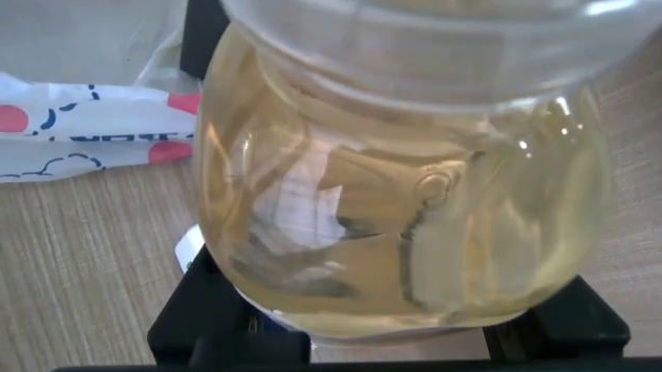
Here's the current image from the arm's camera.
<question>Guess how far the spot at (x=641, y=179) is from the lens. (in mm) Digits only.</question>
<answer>299</answer>
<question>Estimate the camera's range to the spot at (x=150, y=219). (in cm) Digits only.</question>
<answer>22.9</answer>
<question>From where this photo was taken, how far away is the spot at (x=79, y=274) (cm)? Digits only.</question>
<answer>20.0</answer>
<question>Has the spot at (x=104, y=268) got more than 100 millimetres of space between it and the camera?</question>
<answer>yes</answer>
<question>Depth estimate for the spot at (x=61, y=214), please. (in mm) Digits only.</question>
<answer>208</answer>
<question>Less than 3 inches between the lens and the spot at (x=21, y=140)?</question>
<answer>no</answer>
